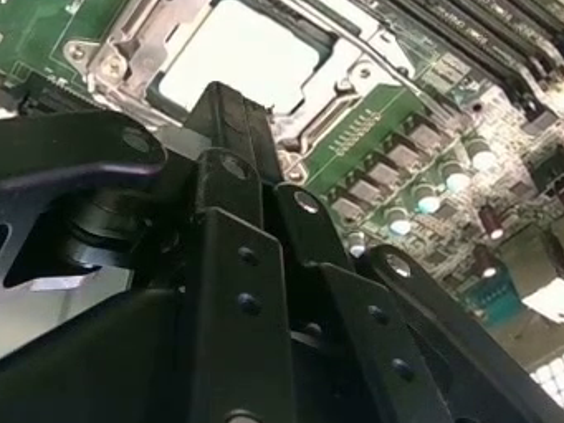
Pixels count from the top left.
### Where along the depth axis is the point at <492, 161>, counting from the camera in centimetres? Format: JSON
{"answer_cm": 25}

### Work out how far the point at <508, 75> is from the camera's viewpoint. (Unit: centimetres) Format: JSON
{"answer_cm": 23}

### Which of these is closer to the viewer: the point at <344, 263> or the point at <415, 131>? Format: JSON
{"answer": "point at <344, 263>"}

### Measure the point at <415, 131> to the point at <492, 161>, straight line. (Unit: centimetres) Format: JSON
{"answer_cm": 3}

